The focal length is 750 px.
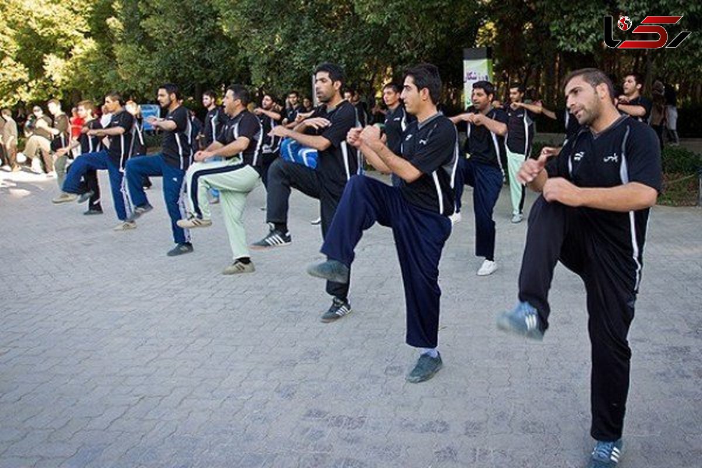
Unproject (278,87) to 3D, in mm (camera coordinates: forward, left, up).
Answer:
(17750, 1735, 3491)

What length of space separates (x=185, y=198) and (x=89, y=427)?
27.4 feet

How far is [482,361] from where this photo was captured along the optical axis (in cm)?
504

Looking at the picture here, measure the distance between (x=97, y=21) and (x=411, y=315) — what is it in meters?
23.5

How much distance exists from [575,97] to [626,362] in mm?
1267

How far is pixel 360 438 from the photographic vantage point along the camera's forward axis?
396 centimetres

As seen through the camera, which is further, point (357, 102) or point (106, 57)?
point (106, 57)

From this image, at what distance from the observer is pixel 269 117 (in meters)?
11.6

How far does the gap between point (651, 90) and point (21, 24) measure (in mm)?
19444

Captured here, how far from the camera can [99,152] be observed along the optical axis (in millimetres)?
10164

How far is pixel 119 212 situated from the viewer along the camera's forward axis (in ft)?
33.8

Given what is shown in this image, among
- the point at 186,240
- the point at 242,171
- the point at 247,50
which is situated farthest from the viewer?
the point at 247,50

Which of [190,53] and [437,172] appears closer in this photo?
[437,172]

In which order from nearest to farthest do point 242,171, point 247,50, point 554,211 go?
1. point 554,211
2. point 242,171
3. point 247,50

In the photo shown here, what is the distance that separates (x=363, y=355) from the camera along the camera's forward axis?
524 cm

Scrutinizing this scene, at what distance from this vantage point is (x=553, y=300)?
6367 millimetres

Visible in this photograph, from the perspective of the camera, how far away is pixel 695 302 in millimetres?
6180

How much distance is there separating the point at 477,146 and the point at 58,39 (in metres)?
20.6

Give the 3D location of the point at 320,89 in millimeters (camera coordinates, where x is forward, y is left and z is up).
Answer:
(5844, 236, 1135)

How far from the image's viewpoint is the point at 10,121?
62.8ft

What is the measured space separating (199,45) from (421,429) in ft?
62.5

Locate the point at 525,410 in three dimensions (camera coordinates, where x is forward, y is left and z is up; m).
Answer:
(4.24, -0.99, -1.00)

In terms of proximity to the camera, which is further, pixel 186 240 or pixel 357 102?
pixel 357 102
